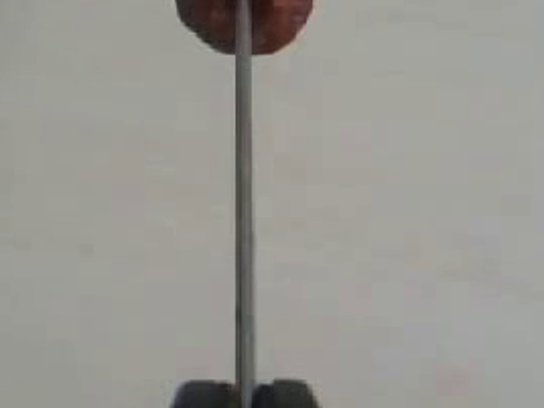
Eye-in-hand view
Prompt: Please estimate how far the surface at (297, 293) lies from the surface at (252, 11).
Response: 12.6 cm

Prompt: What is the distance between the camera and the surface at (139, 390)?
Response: 24.9 cm

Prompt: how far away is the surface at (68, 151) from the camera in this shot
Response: 25.5 cm

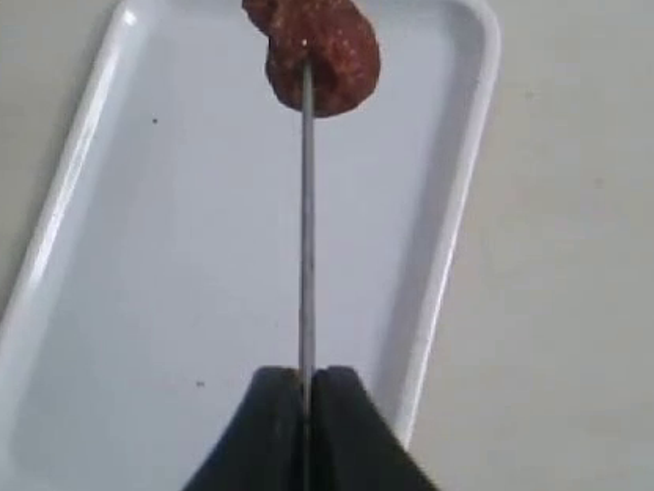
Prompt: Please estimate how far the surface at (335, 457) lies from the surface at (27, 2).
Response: 40.2 cm

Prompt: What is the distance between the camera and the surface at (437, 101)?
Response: 31.4 cm

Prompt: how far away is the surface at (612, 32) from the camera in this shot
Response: 29.5 cm

